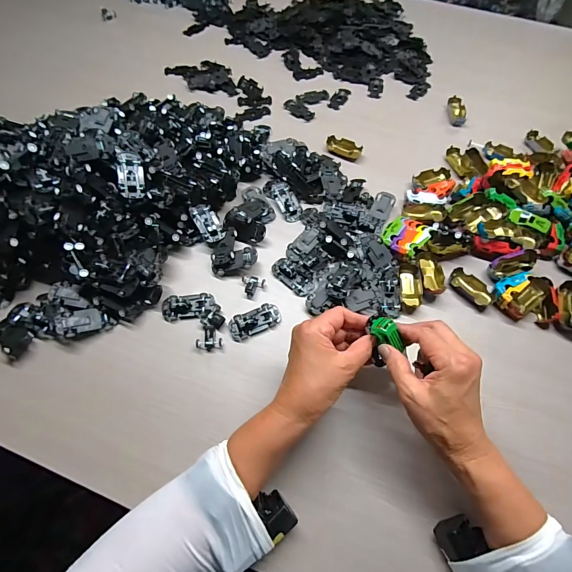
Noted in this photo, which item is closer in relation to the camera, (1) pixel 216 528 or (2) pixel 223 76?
(1) pixel 216 528

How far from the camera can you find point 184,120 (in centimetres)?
60.2

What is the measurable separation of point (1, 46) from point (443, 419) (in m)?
1.153

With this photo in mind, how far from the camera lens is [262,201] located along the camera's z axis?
1.721 ft

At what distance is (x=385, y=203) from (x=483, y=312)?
0.215 m

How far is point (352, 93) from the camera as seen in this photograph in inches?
26.68

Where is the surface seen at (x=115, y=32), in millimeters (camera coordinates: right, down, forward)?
(-388, -582, 826)

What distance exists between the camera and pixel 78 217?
45.5cm

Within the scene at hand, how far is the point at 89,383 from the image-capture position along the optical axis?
0.434m

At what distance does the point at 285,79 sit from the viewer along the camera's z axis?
69.9cm

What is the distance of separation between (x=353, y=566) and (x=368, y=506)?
52 mm

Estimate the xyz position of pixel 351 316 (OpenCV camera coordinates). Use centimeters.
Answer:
(7.0, 3.2, 35.1)

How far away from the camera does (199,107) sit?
0.620 meters

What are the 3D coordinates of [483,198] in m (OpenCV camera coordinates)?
(0.309, -0.136, 0.505)

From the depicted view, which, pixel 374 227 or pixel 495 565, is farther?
pixel 374 227

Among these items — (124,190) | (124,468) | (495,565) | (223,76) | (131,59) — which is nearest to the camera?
(495,565)

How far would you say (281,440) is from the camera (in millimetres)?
302

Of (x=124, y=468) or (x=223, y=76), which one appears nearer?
(x=124, y=468)

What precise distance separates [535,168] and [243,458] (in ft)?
2.006

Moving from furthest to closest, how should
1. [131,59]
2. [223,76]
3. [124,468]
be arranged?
[131,59], [223,76], [124,468]

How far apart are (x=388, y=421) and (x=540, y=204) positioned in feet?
1.271

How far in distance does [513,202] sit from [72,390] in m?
0.653

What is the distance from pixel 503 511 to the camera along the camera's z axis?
261mm
